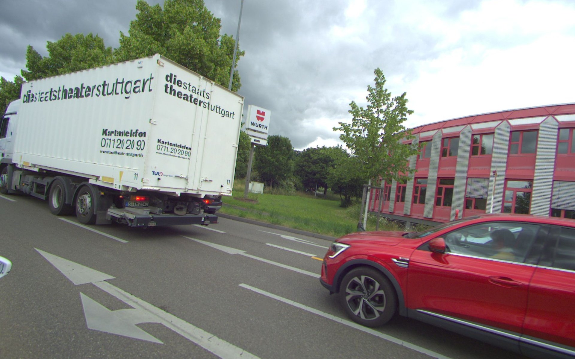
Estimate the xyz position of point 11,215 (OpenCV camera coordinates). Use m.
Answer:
(-6.69, 0.64, 7.14)

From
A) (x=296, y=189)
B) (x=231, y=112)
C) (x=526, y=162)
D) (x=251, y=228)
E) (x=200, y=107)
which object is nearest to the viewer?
(x=200, y=107)

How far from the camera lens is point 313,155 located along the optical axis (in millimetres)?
58109

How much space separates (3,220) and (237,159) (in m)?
5.28

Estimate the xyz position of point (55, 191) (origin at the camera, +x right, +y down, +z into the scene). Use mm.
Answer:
(-6328, 114, 8028)

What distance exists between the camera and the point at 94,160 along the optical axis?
6837mm

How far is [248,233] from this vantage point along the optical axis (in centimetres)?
921

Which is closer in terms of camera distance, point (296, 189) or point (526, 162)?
point (526, 162)

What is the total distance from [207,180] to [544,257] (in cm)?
626

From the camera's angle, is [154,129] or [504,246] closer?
[504,246]

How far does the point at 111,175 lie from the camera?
636 centimetres

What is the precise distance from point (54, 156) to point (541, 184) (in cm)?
2188

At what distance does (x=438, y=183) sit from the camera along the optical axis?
21.3 meters

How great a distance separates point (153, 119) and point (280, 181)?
4791 centimetres

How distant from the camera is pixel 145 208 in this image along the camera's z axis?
6.74 meters

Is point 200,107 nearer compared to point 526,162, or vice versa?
point 200,107

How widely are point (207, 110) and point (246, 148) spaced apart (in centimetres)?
1238

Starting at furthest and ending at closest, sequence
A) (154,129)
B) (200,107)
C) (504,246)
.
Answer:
(200,107) → (154,129) → (504,246)

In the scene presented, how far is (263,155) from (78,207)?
40572mm

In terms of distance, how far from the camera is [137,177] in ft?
19.2

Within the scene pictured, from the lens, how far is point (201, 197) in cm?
715

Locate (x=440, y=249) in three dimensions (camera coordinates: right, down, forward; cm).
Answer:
(155, 61, 302)

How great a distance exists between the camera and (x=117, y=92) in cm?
649
